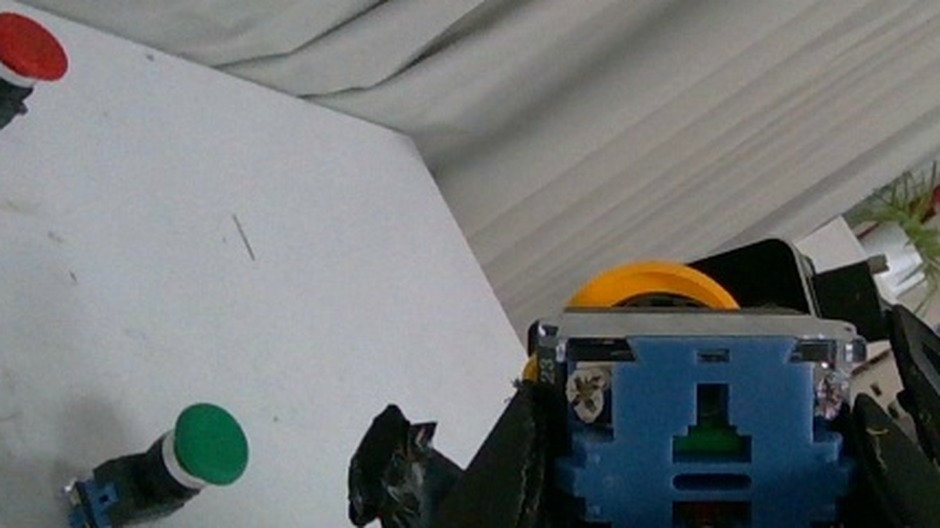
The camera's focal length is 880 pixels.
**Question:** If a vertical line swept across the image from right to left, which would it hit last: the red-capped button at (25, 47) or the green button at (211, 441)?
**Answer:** The red-capped button.

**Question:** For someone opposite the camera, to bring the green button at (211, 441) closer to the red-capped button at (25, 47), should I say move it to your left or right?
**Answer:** Right.

